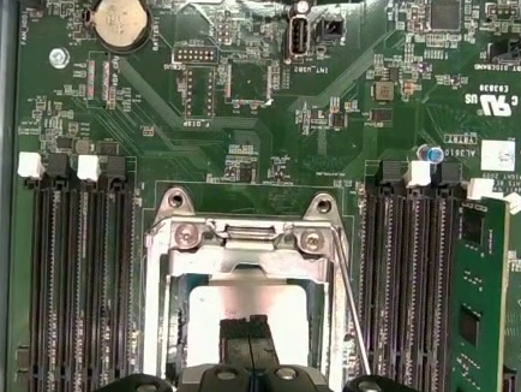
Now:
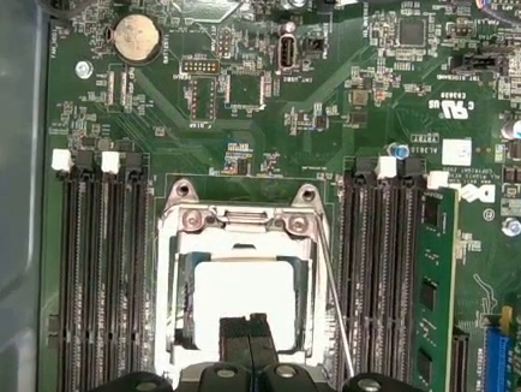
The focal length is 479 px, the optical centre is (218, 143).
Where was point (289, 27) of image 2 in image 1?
[302, 7]
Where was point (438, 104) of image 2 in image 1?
[476, 98]
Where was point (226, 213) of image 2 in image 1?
[226, 228]
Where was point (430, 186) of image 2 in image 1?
[471, 197]
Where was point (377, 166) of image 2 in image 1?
[407, 172]
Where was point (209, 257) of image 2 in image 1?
[207, 280]
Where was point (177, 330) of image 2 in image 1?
[168, 364]
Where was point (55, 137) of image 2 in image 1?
[26, 138]
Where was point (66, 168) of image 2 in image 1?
[36, 175]
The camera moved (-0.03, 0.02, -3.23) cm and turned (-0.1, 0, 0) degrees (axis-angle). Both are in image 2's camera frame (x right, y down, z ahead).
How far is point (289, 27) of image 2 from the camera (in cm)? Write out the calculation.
Match in image 1: (302, 7)
Lens distortion: small
With the camera's turn undone = (302, 7) rotated by (0.1, 0, 0) degrees = (302, 6)
Disparity in y = 6 - 27 = -21 px
Pixels from centre = 6 - 143 = -137 px
Depth = (focal length · move down - pixels from centre · move ahead) / disparity = (479 · 0.02 - (-137) · (-3.23)) / (-21) = (9.58 - 442.51) / (-21) = -432.93 / (-21) = 20.6 cm
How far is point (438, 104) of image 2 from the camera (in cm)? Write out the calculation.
Match in image 1: (476, 98)
Lens distortion: small
With the camera's turn undone = (476, 98) rotated by (0.1, 0, 0) degrees = (476, 97)
Disparity in x = 476 - 438 = 38 px
Pixels from centre = 476 - 218 = 258 px
Depth = (focal length · move right - pixels from centre · move ahead) / disparity = (479 · (-0.03) - 258 · (-3.23)) / 38 = (-14.37 - (-833.34)) / 38 = 818.97 / 38 = 21.6 cm
